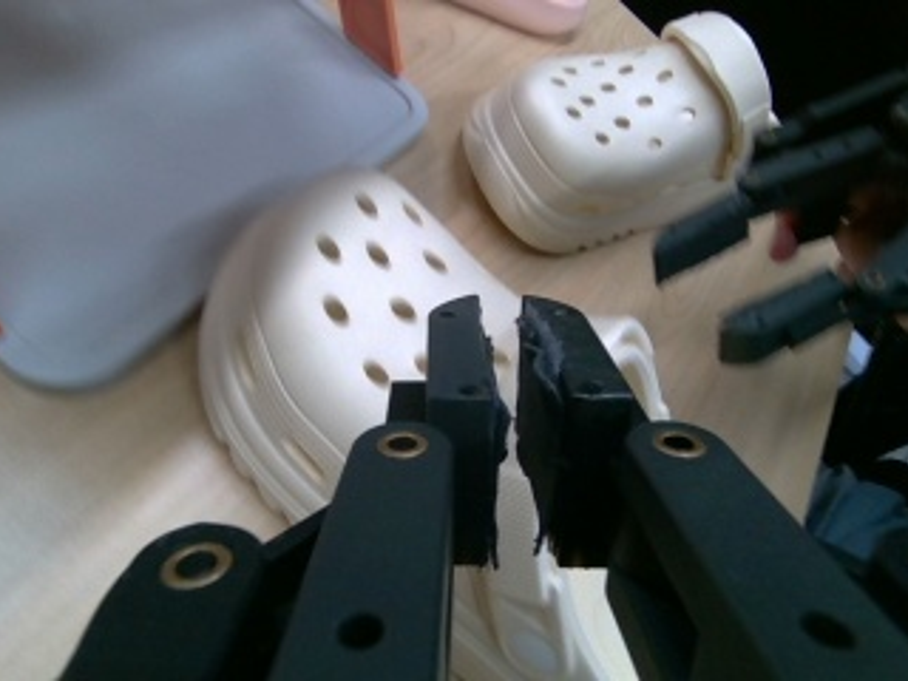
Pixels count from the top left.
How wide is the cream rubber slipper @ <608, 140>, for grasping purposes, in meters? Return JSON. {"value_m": 0.105}
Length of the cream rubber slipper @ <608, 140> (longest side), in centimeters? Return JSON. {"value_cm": 16.0}
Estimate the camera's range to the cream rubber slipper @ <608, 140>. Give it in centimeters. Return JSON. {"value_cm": 30.4}
